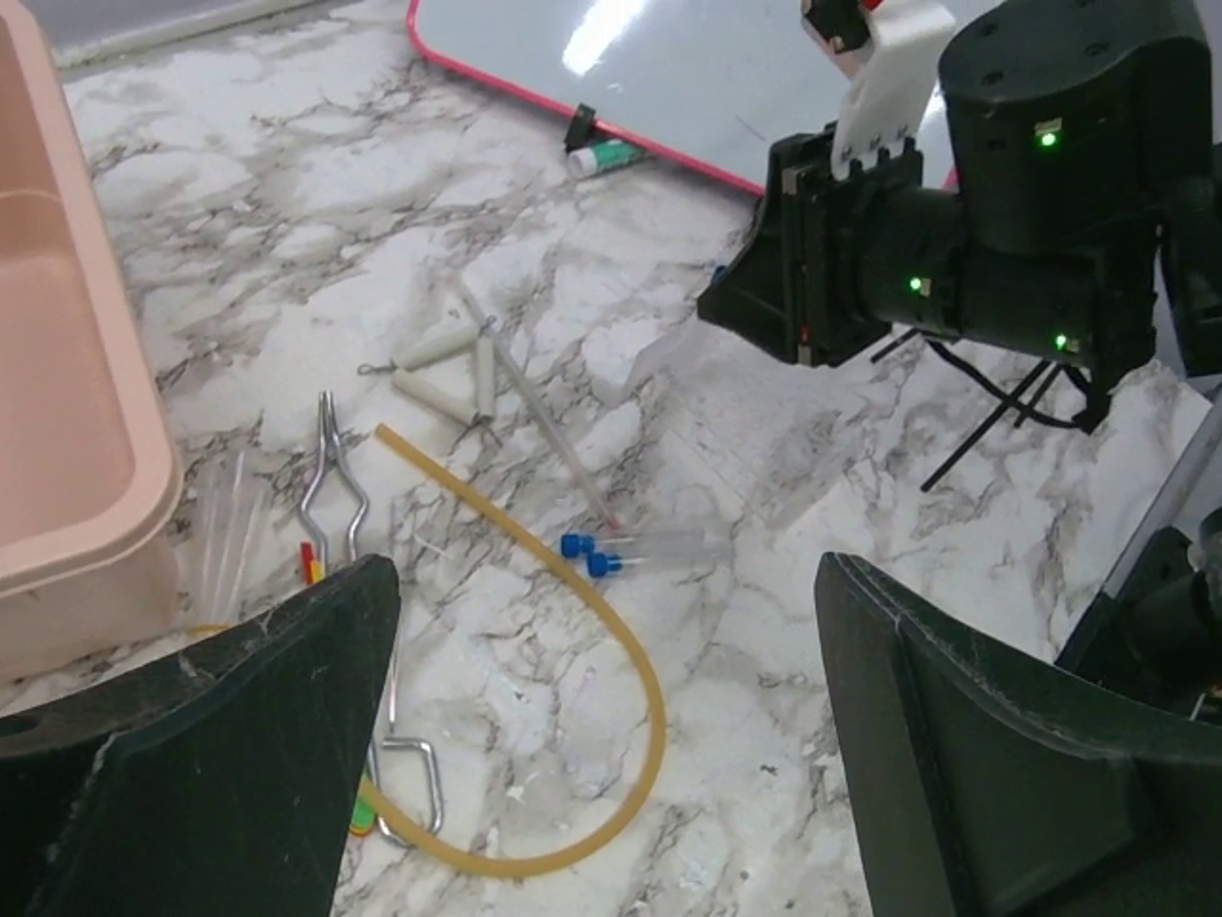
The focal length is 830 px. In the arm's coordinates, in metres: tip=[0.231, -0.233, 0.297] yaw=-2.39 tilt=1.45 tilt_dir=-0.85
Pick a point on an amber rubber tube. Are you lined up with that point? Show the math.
Amber rubber tube: pixel (499, 868)
Going straight down, the gripper lands at: (471, 833)
Gap right in the picture ≈ 0.014 m
Gap up in the picture ≈ -0.014 m
Picture right, in the arm's axes = (cos(yaw), sin(yaw)) = (cos(-2.39), sin(-2.39)) = (-0.731, -0.683)
Picture up, in the arm's axes = (-sin(yaw), cos(yaw)) = (0.683, -0.731)
Move = gap right * picture right + gap up * picture up = 0.014 * (-0.731, -0.683) + (-0.014) * (0.683, -0.731) = (-0.020, 0.001) m
Target = tip + move = (0.231, -0.233) + (-0.020, 0.001) = (0.211, -0.232) m
Distance to move = sqrt((-0.020)^2 + 0.001^2) = 0.02002 m
Lined up (within 0.02 m)? 0.02002 >= 0.02, so no
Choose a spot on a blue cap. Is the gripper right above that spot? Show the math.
Blue cap: pixel (600, 562)
Going straight down, the gripper lands at: (471, 833)
Gap right in the picture ≈ 0.055 m
Gap up in the picture ≈ 0.139 m
Picture right, in the arm's axes = (cos(yaw), sin(yaw)) = (cos(-2.39), sin(-2.39)) = (-0.731, -0.683)
Picture up, in the arm's axes = (-sin(yaw), cos(yaw)) = (0.683, -0.731)
Move = gap right * picture right + gap up * picture up = 0.055 * (-0.731, -0.683) + 0.139 * (0.683, -0.731) = (0.055, -0.139) m
Target = tip + move = (0.231, -0.233) + (0.055, -0.139) = (0.286, -0.372) m
Distance to move = sqrt(0.055^2 + (-0.139)^2) = 0.149 m
Lined up (within 0.02 m)? 0.149 >= 0.02, so no
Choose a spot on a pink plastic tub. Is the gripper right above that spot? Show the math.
Pink plastic tub: pixel (4, 457)
Going straight down, the gripper lands at: (471, 833)
Gap right in the picture ≈ -0.246 m
Gap up in the picture ≈ 0.160 m
Picture right, in the arm's axes = (cos(yaw), sin(yaw)) = (cos(-2.39), sin(-2.39)) = (-0.731, -0.683)
Picture up, in the arm's axes = (-sin(yaw), cos(yaw)) = (0.683, -0.731)
Move = gap right * picture right + gap up * picture up = -0.246 * (-0.731, -0.683) + 0.160 * (0.683, -0.731) = (0.289, 0.051) m
Target = tip + move = (0.231, -0.233) + (0.289, 0.051) = (0.520, -0.182) m
Distance to move = sqrt(0.289^2 + 0.051^2) = 0.293 m
Lined up (within 0.02 m)? 0.293 >= 0.02, so no
